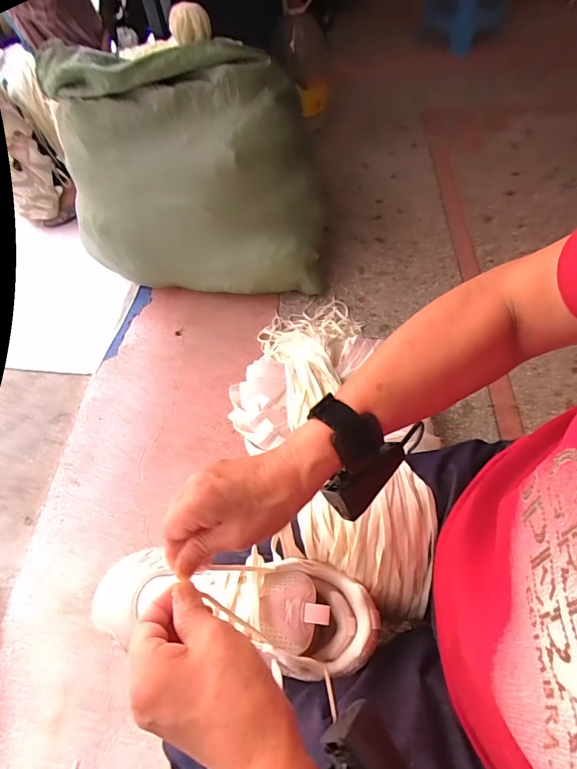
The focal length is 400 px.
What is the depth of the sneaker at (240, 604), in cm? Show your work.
Opposite edges: (97, 585), (378, 635)
True size parallel to the image plane ≈ 28.9 cm
Size in pixels = sqrt((378 - 97)^2 + (635 - 585)^2) = 285 px
Distance = focal length * true size / size in pixels = 400 * 28.9 / 285 = 40.6 cm
